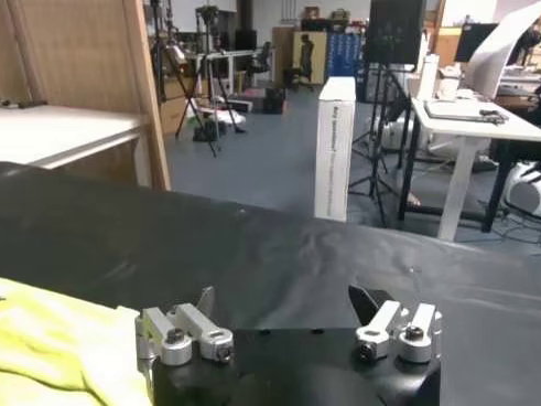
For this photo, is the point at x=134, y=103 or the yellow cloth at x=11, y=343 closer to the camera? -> yellow cloth at x=11, y=343
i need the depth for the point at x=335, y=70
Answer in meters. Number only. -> 6.99
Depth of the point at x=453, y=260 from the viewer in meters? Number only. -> 0.50
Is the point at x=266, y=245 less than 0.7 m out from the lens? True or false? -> True.
